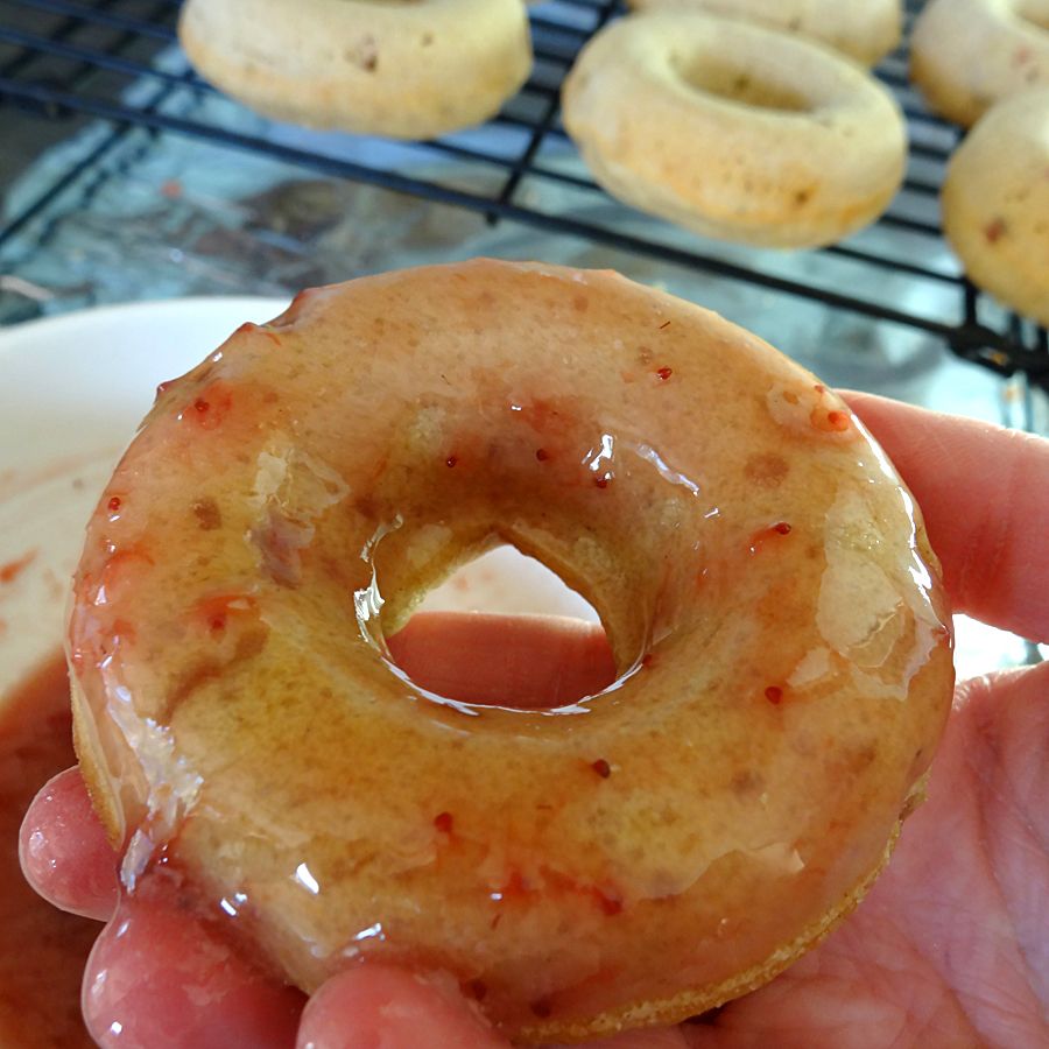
**How wide must the gripper open to fit around the glazed donut @ (474, 793)? No need to be exact. Write numbers in words.**
seventy-nine millimetres

